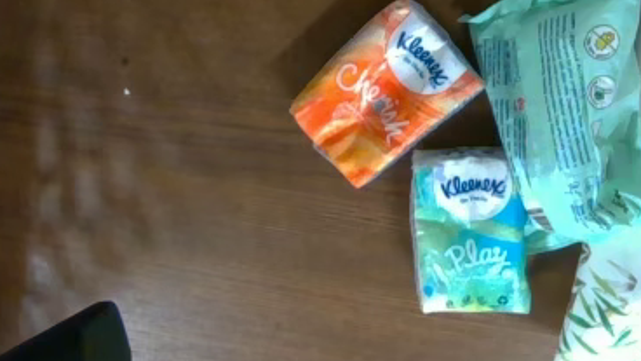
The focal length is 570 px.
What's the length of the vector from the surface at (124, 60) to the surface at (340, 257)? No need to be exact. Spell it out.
Fifteen centimetres.
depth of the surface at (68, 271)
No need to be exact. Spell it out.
Thirty-four centimetres.
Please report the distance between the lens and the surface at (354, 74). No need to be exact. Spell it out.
Twenty-five centimetres.
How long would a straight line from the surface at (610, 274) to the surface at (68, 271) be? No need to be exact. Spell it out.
Twenty-eight centimetres.
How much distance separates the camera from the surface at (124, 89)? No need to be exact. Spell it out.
Thirty centimetres.
